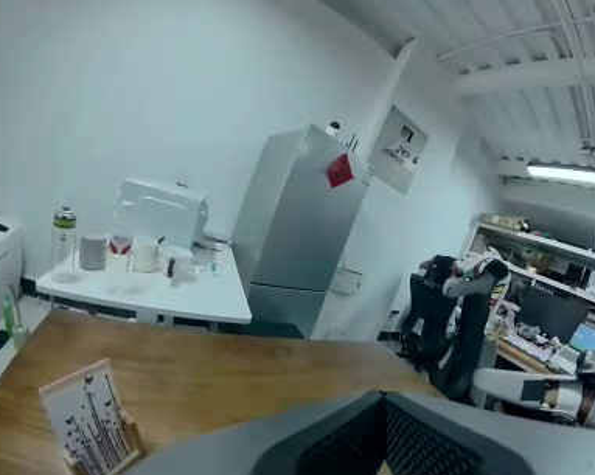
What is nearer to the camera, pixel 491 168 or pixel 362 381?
pixel 362 381

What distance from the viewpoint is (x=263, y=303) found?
1263mm

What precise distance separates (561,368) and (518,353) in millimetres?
335

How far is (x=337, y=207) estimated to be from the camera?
53.01 inches

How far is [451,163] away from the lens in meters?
2.21

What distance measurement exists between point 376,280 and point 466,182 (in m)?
1.73

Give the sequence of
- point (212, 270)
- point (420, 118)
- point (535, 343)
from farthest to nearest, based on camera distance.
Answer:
point (420, 118), point (535, 343), point (212, 270)

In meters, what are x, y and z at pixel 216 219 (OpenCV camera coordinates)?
(-0.543, -0.125, 1.663)

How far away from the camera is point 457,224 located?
2.42 meters

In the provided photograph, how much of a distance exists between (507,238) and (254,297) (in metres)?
3.23

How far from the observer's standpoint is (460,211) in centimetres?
239.8

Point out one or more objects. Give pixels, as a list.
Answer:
- card stand (97,424)

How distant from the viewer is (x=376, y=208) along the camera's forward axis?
6.148ft

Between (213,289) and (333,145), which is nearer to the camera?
(213,289)

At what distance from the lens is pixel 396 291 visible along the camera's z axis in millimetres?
2148

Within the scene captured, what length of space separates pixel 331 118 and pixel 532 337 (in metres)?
2.46

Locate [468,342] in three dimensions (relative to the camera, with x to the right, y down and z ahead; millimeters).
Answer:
(881, 546, 929)

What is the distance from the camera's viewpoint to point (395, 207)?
1.94 metres
